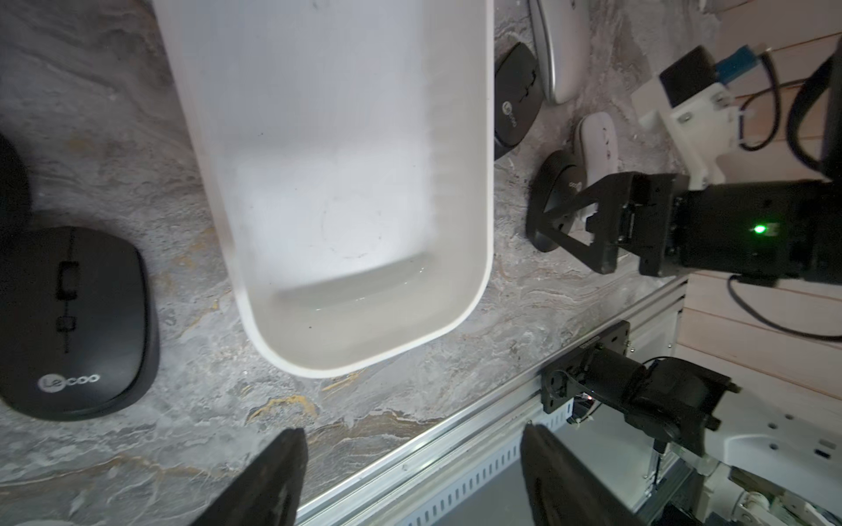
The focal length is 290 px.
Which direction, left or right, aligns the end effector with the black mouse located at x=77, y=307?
left
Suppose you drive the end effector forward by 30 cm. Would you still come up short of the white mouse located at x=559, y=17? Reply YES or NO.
NO
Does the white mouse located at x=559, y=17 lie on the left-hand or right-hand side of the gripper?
right
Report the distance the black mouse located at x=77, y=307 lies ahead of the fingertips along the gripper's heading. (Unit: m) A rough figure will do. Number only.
0.06
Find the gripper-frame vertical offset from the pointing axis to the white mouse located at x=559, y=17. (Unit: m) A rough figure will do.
up by 0.15
